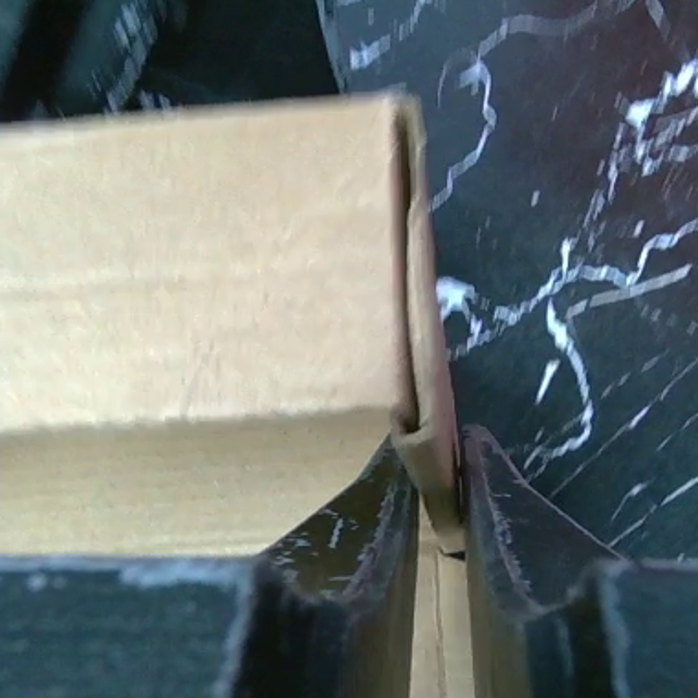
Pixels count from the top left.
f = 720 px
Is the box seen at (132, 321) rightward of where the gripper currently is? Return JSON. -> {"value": false}
